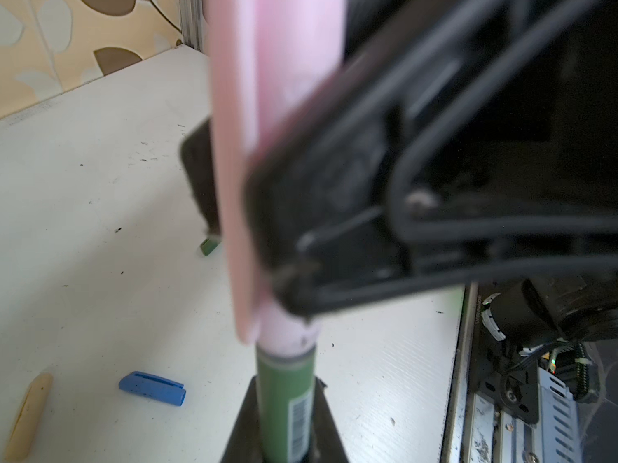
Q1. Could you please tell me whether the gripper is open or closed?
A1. The gripper appears to be closed around a pink and green object.

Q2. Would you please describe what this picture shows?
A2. A close-up view shows a black gripper with a pink and green object in front of the camera, above a white table with a few small items on it.

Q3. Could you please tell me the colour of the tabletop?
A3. White

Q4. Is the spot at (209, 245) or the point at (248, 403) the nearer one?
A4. The point at (248, 403).

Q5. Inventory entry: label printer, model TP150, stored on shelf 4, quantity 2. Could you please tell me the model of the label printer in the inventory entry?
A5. TP150

